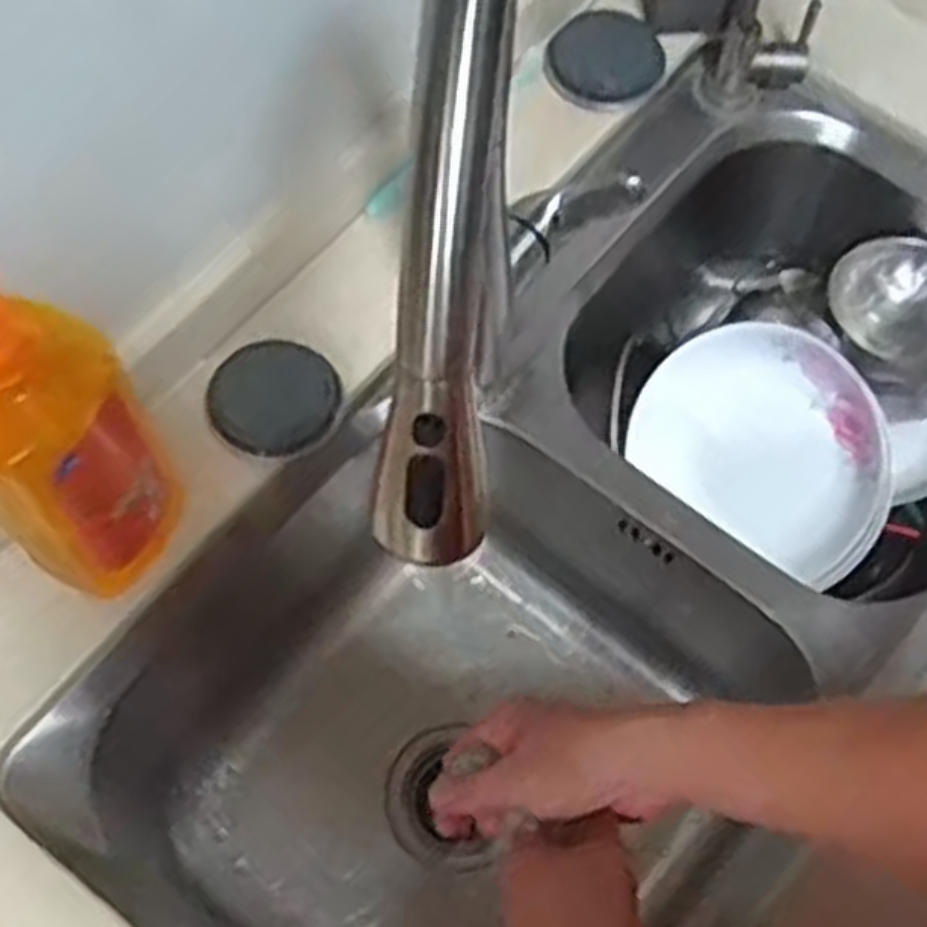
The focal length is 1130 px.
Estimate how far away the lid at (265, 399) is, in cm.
72.0
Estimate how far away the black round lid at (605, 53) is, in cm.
84.7
